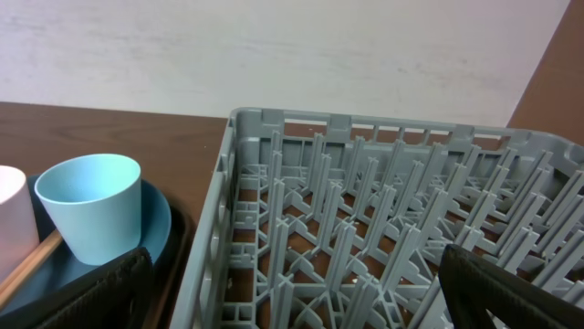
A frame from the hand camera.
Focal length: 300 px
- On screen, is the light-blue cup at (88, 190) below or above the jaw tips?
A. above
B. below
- A
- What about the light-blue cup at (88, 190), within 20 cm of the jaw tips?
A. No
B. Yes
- A
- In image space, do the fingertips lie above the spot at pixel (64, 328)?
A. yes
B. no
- A
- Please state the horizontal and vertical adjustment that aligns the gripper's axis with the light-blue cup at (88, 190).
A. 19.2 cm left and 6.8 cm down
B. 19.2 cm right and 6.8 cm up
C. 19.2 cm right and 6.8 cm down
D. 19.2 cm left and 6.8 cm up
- A
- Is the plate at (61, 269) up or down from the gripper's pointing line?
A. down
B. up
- A
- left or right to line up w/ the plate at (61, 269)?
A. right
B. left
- B
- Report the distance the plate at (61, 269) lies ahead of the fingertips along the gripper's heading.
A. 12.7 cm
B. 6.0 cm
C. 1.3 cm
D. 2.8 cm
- A
